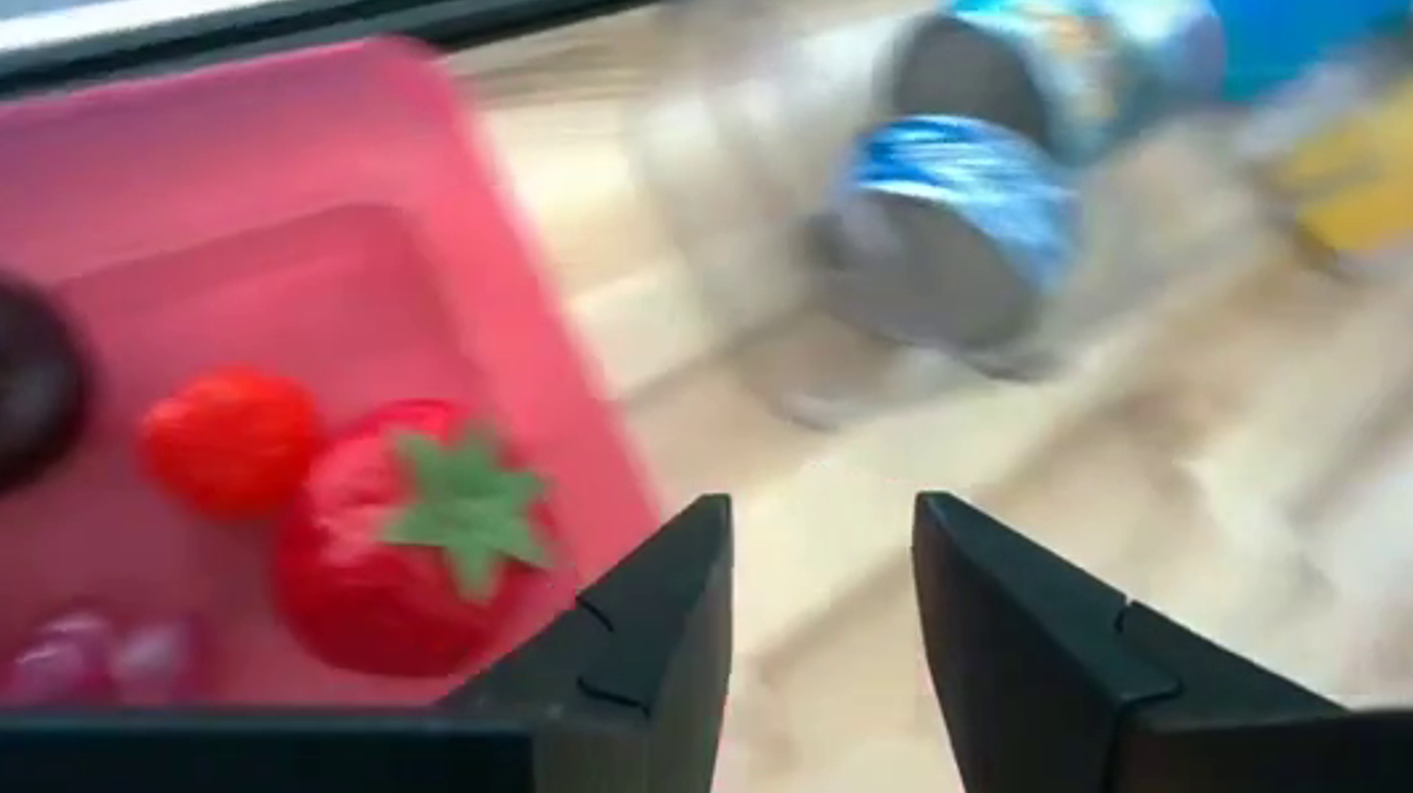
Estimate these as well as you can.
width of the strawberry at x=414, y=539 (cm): 5.5
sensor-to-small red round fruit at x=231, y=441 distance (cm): 19.5
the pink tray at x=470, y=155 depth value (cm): 22.1
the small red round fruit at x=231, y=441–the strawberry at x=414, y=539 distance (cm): 5.0
